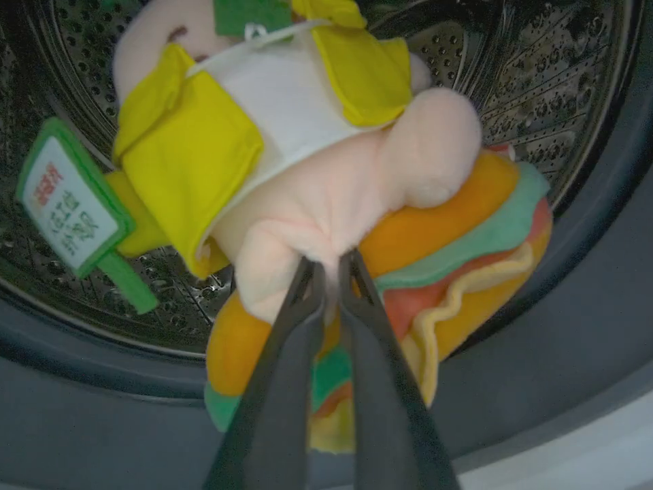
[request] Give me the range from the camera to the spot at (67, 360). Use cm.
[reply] 19.0 centimeters
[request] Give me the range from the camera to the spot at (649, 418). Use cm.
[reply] 14.3 centimeters
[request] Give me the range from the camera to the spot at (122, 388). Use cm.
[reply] 20.3 centimeters
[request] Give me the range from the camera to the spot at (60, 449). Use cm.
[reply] 15.9 centimeters
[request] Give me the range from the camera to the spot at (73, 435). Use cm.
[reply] 16.7 centimeters
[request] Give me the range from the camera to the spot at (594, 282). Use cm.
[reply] 13.2 centimeters
